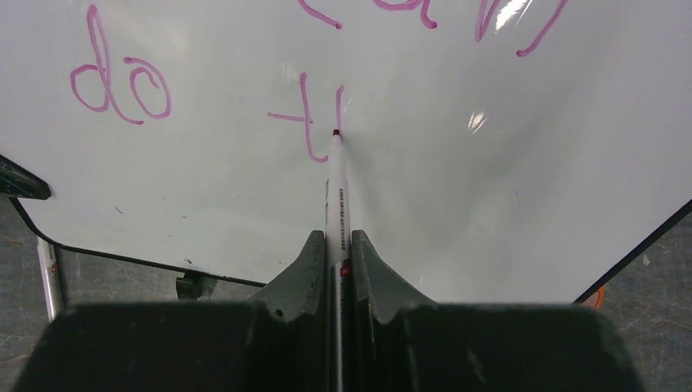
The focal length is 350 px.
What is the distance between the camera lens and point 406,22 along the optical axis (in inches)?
5.73

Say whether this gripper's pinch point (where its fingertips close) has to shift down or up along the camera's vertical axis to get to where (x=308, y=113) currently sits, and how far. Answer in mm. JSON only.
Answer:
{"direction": "up", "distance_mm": 59}

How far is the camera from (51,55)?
17.2 cm

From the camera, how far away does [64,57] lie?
17.2cm

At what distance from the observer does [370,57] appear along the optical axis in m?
0.156

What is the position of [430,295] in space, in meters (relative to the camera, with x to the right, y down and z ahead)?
(0.066, 0.074, 0.268)

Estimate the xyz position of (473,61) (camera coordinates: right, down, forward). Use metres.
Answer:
(0.056, -0.059, 0.153)

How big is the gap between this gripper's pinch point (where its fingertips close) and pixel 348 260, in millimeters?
30

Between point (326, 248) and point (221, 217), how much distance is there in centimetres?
13.8

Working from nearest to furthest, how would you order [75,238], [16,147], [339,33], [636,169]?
[339,33], [636,169], [16,147], [75,238]

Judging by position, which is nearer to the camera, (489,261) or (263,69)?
(263,69)

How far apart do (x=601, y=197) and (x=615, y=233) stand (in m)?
0.033

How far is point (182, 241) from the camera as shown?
0.260m

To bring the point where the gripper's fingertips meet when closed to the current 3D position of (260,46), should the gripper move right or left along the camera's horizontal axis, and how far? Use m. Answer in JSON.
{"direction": "left", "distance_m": 0.036}

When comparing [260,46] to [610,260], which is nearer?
[260,46]

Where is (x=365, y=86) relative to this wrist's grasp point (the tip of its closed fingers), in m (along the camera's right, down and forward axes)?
(0.011, -0.069, 0.016)

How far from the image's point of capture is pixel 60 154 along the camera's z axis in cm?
21.6

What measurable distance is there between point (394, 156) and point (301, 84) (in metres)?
0.061

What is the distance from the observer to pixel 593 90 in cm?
15.5

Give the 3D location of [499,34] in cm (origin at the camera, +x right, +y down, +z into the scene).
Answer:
(6.4, -6.7, 14.5)

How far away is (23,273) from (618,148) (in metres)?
0.433

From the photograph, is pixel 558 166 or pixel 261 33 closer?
pixel 261 33

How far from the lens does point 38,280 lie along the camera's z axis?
295 millimetres

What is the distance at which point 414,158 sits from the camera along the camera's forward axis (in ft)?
0.617

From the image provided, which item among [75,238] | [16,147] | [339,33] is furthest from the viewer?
[75,238]

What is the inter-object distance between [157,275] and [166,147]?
15.1 cm

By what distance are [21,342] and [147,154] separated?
22.7cm
